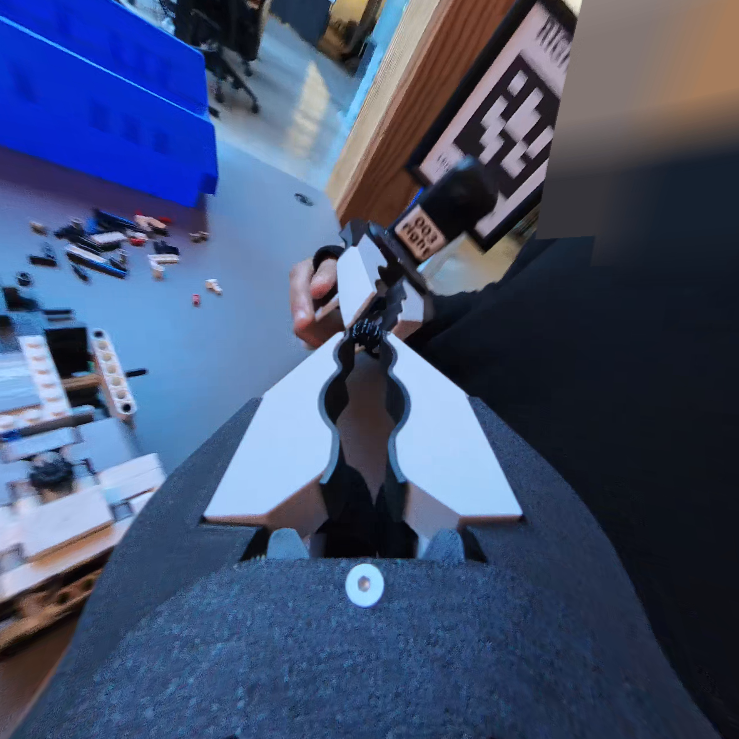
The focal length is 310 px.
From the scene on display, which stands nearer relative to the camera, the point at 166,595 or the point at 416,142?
the point at 166,595

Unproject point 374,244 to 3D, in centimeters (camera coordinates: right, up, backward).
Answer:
(0.4, 8.9, -22.2)

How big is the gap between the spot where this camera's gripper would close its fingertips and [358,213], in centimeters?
77.7

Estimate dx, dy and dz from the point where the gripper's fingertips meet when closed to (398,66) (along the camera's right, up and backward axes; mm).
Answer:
(60, 618, -494)

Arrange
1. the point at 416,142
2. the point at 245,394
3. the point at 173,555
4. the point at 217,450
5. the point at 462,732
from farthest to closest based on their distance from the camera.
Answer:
the point at 416,142 > the point at 245,394 > the point at 217,450 > the point at 173,555 > the point at 462,732

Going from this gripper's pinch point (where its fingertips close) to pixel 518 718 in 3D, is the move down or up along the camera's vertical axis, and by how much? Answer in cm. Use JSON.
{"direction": "down", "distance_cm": 5.7}

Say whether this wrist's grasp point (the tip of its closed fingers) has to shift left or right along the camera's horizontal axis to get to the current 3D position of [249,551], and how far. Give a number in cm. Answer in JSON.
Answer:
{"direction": "left", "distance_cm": 2.3}

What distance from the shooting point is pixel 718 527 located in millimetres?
172

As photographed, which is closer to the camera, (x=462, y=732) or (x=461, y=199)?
(x=462, y=732)

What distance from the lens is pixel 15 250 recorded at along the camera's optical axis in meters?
0.235

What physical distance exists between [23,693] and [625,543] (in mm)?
319

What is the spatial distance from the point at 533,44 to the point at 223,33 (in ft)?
10.355

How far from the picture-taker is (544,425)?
0.252m

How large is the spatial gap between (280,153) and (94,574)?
304.2cm

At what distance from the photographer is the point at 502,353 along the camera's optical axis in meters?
0.296

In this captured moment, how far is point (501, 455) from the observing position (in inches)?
3.05

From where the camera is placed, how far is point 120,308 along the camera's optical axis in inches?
9.93

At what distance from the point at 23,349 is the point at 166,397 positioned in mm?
88

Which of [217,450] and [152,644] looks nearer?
[152,644]

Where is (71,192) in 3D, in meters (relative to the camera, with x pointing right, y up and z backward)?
(-0.282, 0.168, -0.294)

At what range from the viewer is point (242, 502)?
66 mm

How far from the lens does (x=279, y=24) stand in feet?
16.149

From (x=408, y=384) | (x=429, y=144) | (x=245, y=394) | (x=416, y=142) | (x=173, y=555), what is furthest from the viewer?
(x=416, y=142)

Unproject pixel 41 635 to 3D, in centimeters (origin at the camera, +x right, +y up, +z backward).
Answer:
(-14.9, -12.1, -14.1)

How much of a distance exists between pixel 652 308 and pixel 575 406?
0.086 metres

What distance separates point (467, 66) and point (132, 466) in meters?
0.871

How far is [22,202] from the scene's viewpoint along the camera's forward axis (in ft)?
0.855
